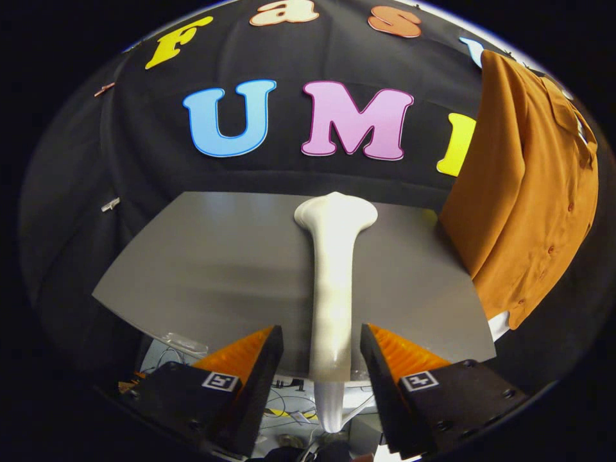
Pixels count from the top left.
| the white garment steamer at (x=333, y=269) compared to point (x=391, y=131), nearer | the white garment steamer at (x=333, y=269) |
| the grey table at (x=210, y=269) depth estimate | 9.0 inches |
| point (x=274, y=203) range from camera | 13.7 inches |
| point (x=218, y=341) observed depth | 6.1 inches |
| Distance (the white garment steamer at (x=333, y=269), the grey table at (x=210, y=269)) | 5.7 inches |
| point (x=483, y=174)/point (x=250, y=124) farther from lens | point (x=250, y=124) |
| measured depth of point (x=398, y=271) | 8.9 inches |
